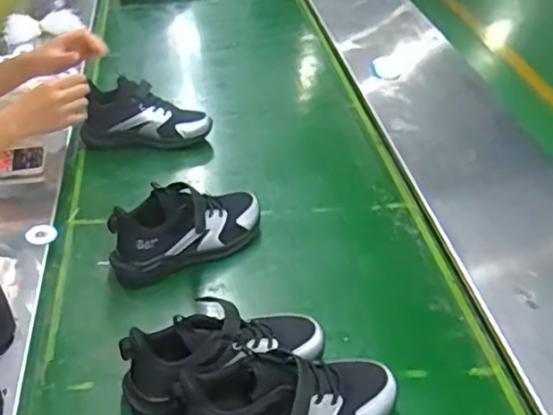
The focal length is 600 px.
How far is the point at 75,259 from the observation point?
0.85 meters

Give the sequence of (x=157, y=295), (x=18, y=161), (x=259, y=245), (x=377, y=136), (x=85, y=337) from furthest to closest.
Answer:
(x=377, y=136) > (x=18, y=161) > (x=259, y=245) > (x=157, y=295) > (x=85, y=337)

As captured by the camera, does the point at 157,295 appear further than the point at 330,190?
No

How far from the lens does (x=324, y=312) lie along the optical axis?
0.79 m

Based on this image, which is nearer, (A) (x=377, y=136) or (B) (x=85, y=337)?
(B) (x=85, y=337)

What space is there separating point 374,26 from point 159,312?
3.491 ft

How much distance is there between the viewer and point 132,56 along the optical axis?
4.555 feet

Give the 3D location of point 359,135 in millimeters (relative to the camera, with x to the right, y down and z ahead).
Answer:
(144, -127, 1186)

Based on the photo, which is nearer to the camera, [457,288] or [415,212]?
[457,288]

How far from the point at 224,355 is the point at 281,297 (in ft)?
0.62

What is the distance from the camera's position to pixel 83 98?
940mm

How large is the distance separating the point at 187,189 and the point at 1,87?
1.688 ft

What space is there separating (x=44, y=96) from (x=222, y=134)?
14.36 inches

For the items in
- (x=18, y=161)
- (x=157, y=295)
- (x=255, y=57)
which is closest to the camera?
(x=157, y=295)

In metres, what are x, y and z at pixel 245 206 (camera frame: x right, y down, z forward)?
(-0.049, 0.001, 0.893)

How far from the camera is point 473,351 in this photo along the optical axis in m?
0.76

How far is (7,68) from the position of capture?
1080 mm

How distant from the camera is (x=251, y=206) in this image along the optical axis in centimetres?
90.0

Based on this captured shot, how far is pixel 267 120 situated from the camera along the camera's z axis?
1292 mm

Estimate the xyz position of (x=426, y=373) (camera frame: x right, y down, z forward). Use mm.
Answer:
(172, 198, 729)

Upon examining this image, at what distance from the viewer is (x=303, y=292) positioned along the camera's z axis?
81.6 cm

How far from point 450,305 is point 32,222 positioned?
61.1 cm

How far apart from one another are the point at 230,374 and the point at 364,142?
657mm
